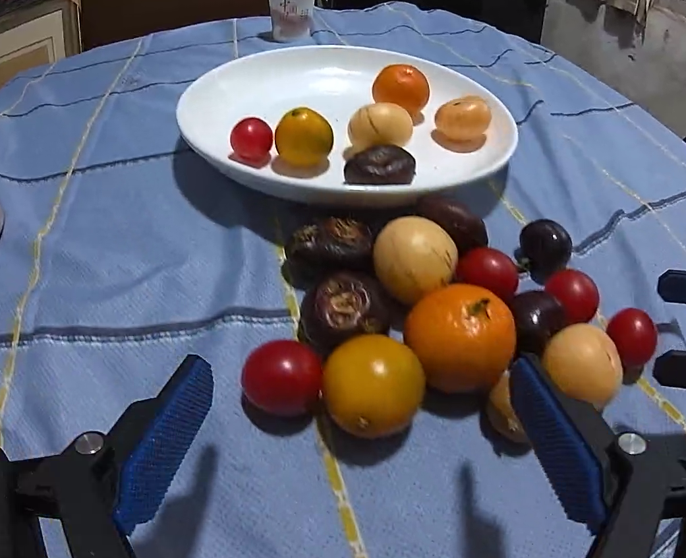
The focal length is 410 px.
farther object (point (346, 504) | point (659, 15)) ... Point (659, 15)
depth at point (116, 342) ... 0.168 m
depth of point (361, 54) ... 0.362 m
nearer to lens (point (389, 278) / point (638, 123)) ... Point (389, 278)
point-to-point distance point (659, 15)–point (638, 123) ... 1.243 m
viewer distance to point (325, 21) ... 0.580 m
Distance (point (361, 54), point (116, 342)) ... 0.343 m
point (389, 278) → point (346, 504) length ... 0.095 m
